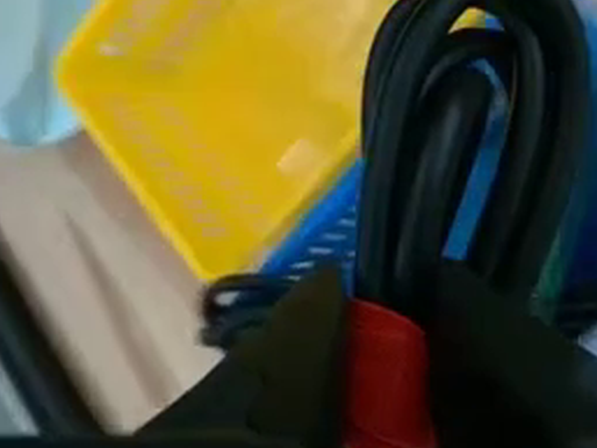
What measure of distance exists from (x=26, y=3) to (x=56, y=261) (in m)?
0.119

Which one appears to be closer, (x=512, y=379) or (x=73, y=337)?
(x=512, y=379)

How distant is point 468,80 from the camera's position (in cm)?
10.7

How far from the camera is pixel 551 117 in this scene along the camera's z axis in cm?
10.9

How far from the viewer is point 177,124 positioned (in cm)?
29.8

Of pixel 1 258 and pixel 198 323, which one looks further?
pixel 1 258

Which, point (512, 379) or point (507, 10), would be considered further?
point (507, 10)

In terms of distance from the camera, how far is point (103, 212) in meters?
0.347

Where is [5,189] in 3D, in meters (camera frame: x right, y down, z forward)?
(-0.144, -0.018, 0.374)

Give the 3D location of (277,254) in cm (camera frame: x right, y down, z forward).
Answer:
(-0.6, 0.9, 23.3)

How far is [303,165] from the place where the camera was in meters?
0.293

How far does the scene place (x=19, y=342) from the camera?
1.176 ft

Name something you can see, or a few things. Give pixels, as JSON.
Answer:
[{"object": "coiled black cable", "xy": [470, 121]}]

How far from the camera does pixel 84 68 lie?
28.3 cm

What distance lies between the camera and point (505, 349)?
77 millimetres

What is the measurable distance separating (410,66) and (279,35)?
202mm

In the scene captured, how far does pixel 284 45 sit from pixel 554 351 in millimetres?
239

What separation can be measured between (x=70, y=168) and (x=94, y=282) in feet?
0.178
